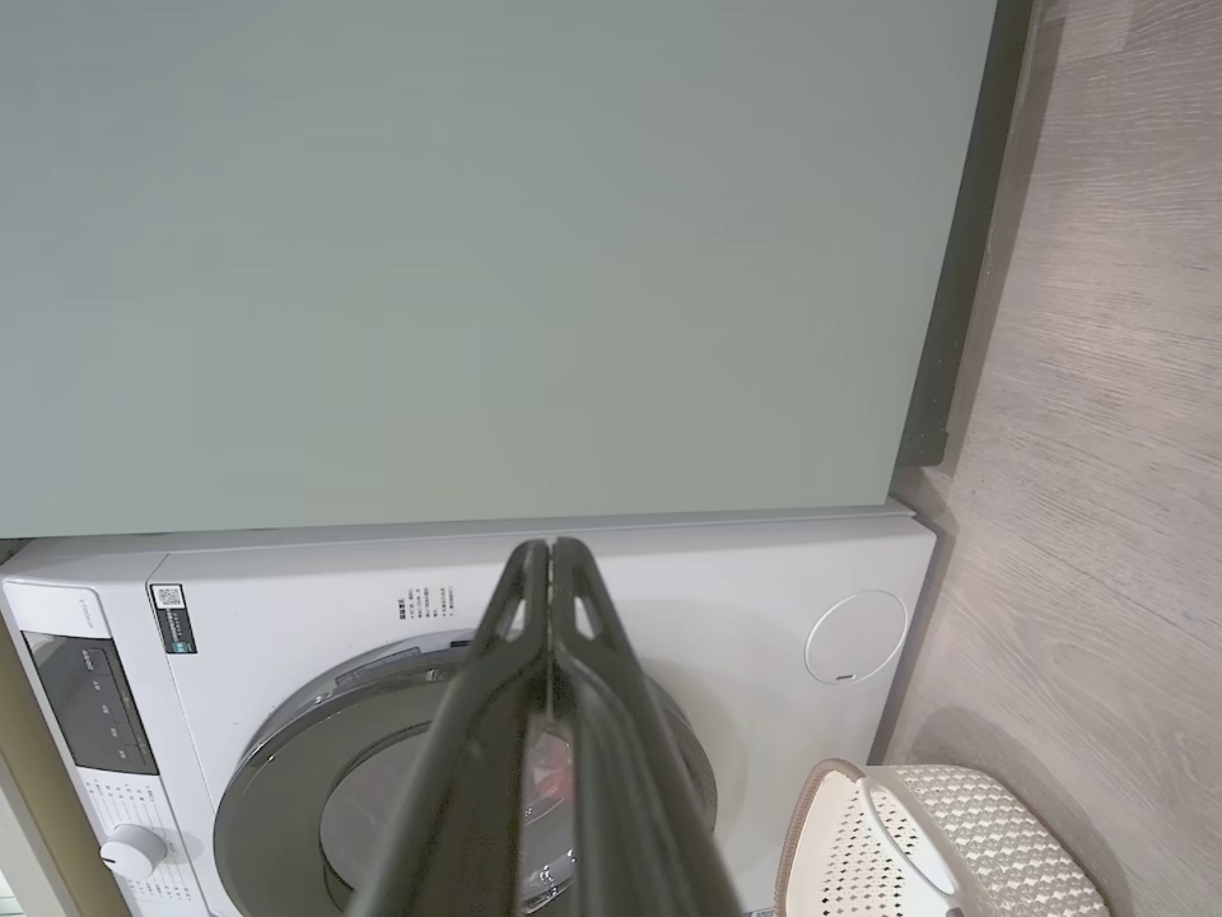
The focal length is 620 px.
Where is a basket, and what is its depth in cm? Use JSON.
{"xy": [918, 842], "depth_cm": 49.6}
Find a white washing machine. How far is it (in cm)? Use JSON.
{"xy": [245, 653], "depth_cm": 54.1}
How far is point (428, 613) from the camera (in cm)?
55.0
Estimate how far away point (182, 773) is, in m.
0.59
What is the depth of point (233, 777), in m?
0.55
